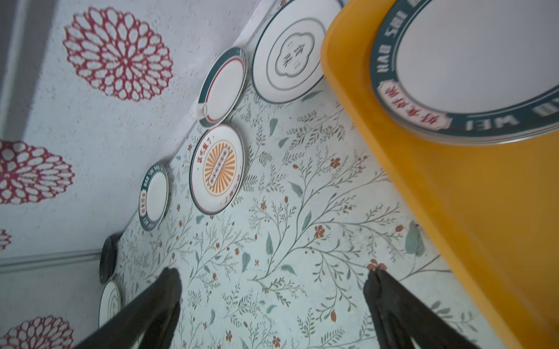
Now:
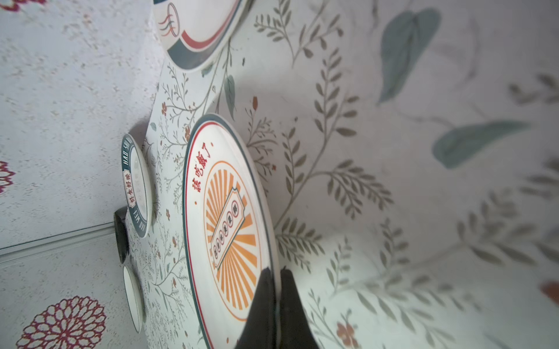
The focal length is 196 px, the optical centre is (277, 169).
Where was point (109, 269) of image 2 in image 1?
[86, 294]
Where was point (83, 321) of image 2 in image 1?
[51, 341]
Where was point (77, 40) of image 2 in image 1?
[154, 114]
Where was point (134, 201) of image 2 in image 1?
[144, 211]
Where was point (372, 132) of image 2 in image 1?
[268, 143]
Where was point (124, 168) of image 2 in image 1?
[142, 189]
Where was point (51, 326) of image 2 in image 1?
[21, 342]
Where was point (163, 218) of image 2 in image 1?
[172, 212]
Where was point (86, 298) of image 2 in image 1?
[59, 319]
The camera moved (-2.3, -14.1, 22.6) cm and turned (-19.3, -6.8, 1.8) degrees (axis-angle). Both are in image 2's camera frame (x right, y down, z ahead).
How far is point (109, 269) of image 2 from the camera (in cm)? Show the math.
Match in image 1: (86, 294)
Lens distortion: small, but non-square pixels can throw off triangulation
Estimated depth ≈ 64.5 cm
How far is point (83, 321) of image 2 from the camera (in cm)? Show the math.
Match in image 1: (51, 341)
Lens distortion: small, but non-square pixels can throw off triangulation
Estimated depth ≈ 56.4 cm
